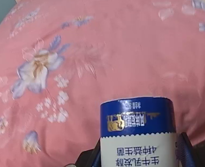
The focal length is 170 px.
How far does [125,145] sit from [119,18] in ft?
1.520

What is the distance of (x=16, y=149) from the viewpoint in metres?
0.319

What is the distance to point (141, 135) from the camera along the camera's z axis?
0.075 m

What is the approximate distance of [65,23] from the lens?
582 millimetres

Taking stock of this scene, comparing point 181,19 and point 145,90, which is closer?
point 145,90

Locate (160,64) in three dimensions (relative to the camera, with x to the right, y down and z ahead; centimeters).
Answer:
(11.2, -3.7, 30.4)

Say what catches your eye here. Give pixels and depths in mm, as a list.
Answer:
- yogurt cup (138, 148): 73 mm

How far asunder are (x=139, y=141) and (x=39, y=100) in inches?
13.99

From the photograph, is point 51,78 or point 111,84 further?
point 51,78

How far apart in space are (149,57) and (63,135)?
230 millimetres

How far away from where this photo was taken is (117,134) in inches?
3.14

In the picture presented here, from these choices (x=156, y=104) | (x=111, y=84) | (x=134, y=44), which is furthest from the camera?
(x=134, y=44)

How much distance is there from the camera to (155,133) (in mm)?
75

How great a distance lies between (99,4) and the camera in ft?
1.989

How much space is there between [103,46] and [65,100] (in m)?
0.166

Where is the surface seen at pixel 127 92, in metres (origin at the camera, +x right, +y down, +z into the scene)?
(0.046, 0.017, 0.295)

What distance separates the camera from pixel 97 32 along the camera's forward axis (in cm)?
46.7

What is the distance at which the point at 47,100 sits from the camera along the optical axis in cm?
36.6
